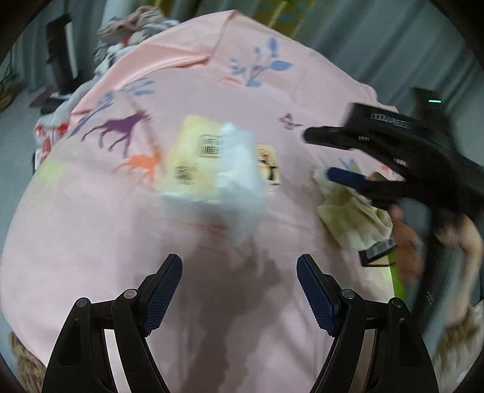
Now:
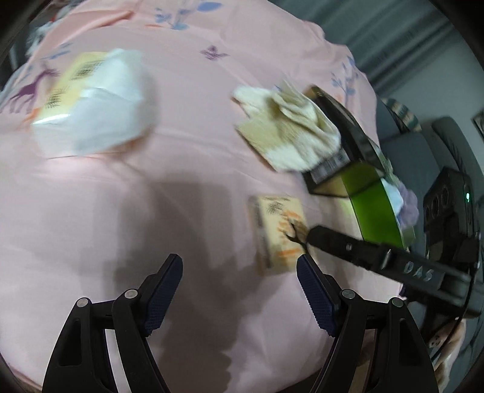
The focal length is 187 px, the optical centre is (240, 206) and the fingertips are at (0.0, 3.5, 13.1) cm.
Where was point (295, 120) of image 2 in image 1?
[362, 209]
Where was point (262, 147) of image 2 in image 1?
[335, 230]
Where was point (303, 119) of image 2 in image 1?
[368, 210]
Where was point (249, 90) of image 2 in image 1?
[325, 172]
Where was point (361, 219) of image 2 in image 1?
[396, 284]
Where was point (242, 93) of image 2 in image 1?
[320, 175]
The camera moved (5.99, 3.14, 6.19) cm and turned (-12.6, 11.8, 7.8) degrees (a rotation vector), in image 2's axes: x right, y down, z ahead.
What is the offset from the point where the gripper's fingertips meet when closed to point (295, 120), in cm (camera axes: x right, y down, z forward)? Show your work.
Same point in image 1: (362, 209)
Lens distortion: too large to triangulate
Depth ≈ 19.9 cm
Right of the camera ≈ 6.6 cm
Down from the camera ≈ -10.3 cm
Offset = (right, down, depth) - fingertips = (6.6, -10.3, 19.9) - (0.0, 3.5, 13.1) = (6.6, -13.8, 6.8) cm
Between the fingers? no
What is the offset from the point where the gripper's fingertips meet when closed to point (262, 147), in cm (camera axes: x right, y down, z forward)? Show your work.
Same point in image 1: (335, 230)
Lens distortion: too large to triangulate
Depth ≈ 20.7 cm
Right of the camera ≈ 2.6 cm
Down from the camera ≈ -6.8 cm
Offset = (right, down, depth) - fingertips = (2.6, -6.8, 20.7) - (0.0, 3.5, 13.1) = (2.6, -10.3, 7.6) cm
Between the fingers? no
